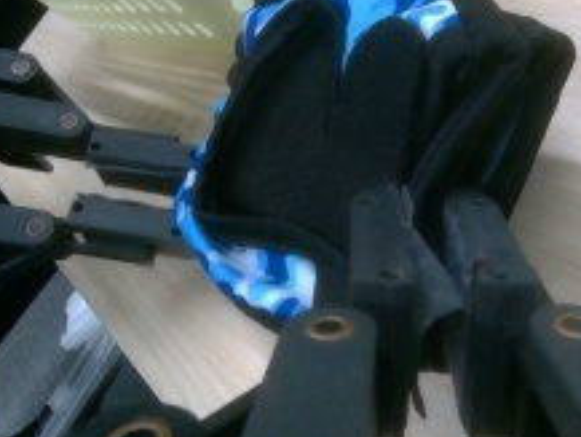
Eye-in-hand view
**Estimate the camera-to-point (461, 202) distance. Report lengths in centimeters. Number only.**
9

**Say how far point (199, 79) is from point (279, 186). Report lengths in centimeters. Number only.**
16

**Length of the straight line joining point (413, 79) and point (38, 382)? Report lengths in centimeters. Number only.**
167

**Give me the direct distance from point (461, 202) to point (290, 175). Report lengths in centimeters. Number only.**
4

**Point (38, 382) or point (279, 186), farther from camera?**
point (38, 382)

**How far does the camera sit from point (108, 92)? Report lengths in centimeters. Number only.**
33

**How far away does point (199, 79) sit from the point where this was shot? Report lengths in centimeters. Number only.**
27

